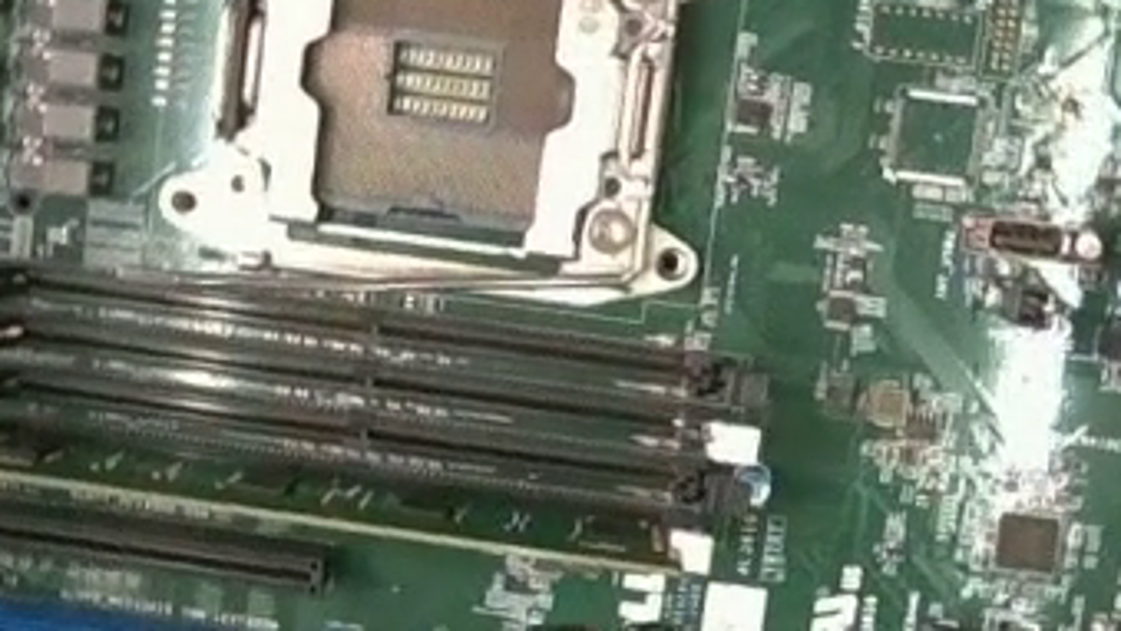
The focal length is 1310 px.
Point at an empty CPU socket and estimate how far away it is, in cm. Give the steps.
Position in the image: (448, 94)
Endpoints: (224, 58), (665, 104)
Size in the image = √((665 - 224)² + (104 - 58)²) = 443 px
True size ≈ 8.3 cm
Distance from the camera = focal length × true size / size in the image = 1310 × 8.3 / 443 = 24.5 cm
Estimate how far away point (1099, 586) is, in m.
0.247
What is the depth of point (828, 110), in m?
0.243
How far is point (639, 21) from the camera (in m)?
0.241
